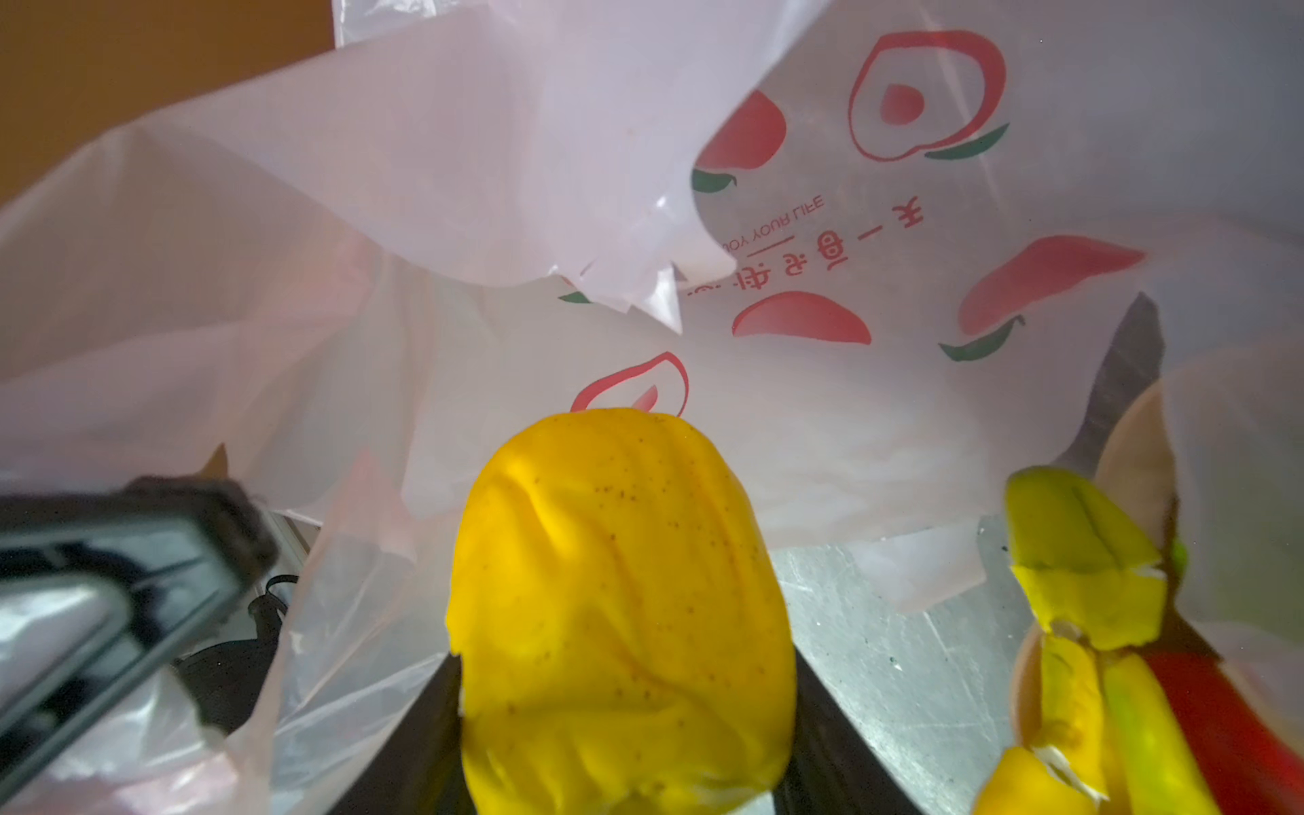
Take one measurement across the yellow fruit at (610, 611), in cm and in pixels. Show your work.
Actual size ≈ 5.7 cm
Edge pixels: (447, 611), (786, 611)
Apparent size = 786 − 447 = 339 px
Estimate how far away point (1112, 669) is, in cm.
11.1
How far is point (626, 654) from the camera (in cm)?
6.6
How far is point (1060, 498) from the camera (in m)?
0.124
